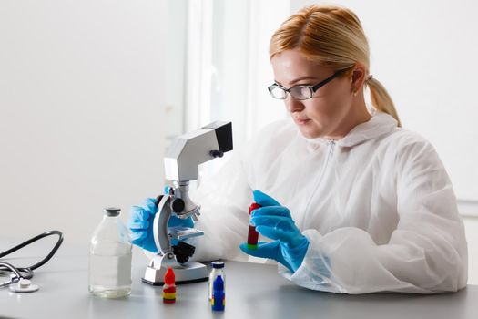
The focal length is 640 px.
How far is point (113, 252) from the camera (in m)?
1.404
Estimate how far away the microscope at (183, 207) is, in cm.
148.6
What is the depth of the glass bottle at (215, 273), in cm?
131.4
